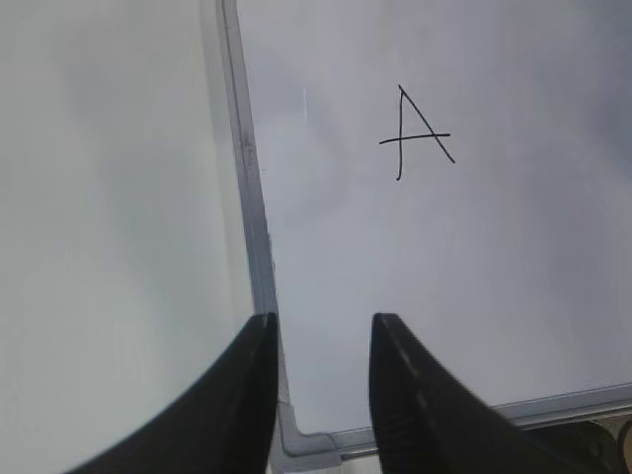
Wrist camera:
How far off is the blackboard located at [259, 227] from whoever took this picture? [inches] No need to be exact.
15
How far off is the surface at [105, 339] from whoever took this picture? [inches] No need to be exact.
14
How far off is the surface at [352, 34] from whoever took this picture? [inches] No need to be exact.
16
